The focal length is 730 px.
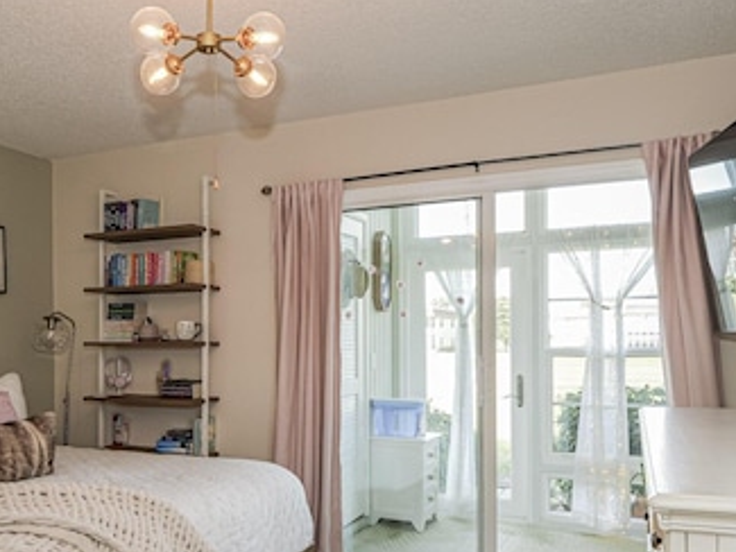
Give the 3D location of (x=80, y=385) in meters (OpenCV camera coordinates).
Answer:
(-1.94, 0.74, 4.65)

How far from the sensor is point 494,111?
392 cm

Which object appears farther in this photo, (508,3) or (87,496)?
(508,3)

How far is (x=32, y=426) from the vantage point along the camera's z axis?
294cm

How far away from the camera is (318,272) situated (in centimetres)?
405

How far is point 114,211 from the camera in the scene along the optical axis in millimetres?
4480

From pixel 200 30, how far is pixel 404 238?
69.5 inches

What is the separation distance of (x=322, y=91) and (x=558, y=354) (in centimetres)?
230

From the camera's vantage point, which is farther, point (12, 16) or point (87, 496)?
point (12, 16)

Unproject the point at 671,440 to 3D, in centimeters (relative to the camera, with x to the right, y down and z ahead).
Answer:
(80, 44, 205)

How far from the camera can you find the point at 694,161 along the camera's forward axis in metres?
2.94

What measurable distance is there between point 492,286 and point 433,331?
510 millimetres

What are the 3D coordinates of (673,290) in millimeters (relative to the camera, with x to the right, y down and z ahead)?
(1336, 79, 3481)

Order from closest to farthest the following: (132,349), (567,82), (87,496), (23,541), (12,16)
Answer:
(23,541) < (87,496) < (12,16) < (567,82) < (132,349)

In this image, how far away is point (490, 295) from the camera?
391 centimetres

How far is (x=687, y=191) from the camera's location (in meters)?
3.50

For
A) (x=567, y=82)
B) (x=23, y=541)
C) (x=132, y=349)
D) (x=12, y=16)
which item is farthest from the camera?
(x=132, y=349)

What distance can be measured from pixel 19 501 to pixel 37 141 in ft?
9.28

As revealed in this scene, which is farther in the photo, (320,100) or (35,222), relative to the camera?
(35,222)

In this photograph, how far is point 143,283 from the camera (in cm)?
437

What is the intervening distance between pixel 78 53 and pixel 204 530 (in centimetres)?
210

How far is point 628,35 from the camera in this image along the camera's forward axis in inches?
130

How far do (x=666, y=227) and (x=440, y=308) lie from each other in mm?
1230
